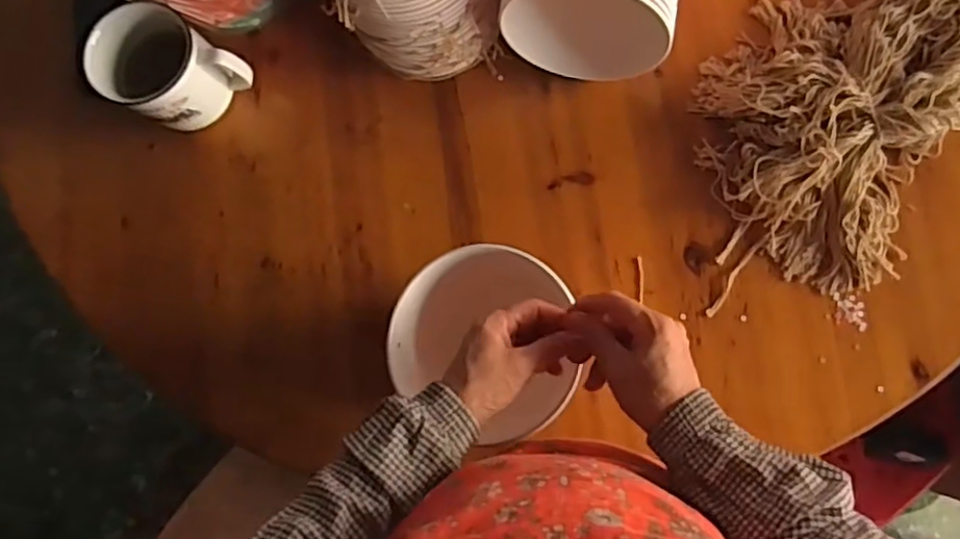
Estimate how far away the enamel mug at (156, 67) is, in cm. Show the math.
Edge pixels: (94, 24), (225, 114)
Actual size ≈ 16.6 cm
Size in the image = sqrt((225 - 94)^2 + (114 - 24)^2) = 159 px
Focal length ≈ 680 px
Distance = focal length * actual size / size in the image = 680 * 16.6 / 159 = 71.0 cm
